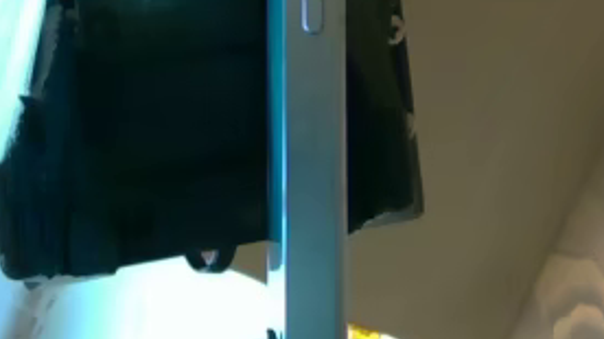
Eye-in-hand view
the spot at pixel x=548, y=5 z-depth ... 79.6 cm.
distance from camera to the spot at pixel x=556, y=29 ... 80.2 cm.
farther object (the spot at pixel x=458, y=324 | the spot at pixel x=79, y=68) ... The spot at pixel x=458, y=324.
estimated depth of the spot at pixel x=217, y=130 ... 16.4 cm.
